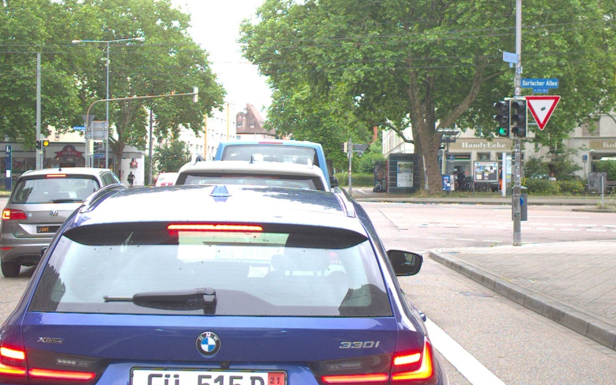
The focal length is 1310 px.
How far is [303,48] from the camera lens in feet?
238

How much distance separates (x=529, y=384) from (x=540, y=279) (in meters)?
8.40

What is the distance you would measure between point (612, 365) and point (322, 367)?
6.97 metres

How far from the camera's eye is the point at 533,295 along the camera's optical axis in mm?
15924

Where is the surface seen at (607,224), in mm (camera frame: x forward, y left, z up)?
(36795, -8383, -901)

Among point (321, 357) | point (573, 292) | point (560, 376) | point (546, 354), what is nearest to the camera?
point (321, 357)

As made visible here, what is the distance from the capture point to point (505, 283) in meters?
17.7

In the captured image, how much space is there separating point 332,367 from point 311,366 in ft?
0.23

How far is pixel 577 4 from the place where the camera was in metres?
67.9

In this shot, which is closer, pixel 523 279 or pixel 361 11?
pixel 523 279

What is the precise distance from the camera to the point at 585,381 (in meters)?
9.88

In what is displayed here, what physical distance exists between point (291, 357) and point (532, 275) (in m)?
14.7

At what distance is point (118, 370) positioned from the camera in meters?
4.29

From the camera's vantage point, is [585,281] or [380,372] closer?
[380,372]

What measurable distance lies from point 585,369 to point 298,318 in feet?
21.5

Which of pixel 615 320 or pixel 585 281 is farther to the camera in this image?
pixel 585 281

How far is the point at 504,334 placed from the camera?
506 inches

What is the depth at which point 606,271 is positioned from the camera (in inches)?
745

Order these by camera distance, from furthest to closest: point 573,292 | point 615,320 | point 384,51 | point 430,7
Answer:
1. point 430,7
2. point 384,51
3. point 573,292
4. point 615,320

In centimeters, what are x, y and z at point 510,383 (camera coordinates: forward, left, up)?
(981, -151, -141)

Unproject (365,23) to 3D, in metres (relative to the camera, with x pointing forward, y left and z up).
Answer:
(70.31, -3.06, 8.97)

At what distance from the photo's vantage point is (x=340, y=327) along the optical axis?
4.27 m

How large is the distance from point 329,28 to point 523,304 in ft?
187
